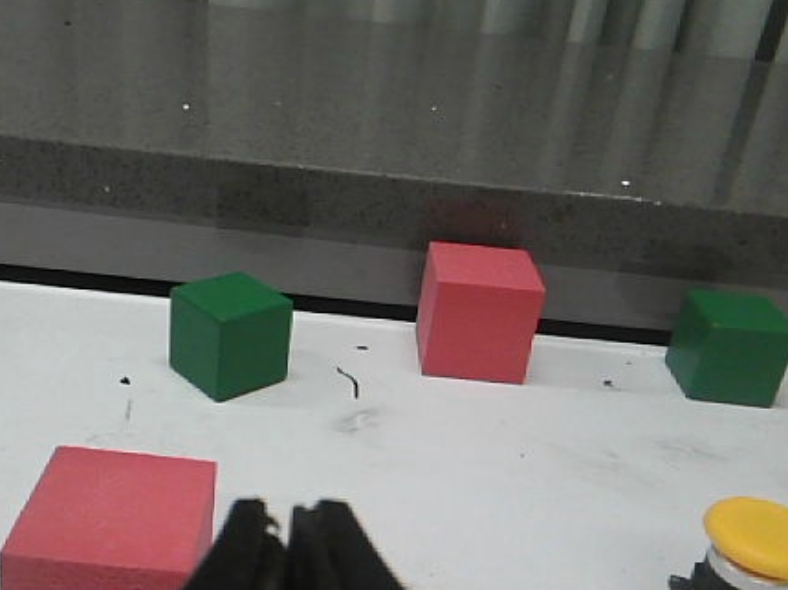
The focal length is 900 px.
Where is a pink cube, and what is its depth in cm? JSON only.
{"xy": [484, 292], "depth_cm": 49.3}
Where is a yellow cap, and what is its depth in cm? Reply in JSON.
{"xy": [765, 537], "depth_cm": 29.3}
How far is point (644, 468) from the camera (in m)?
0.457
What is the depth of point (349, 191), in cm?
54.5
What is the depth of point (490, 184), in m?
0.540
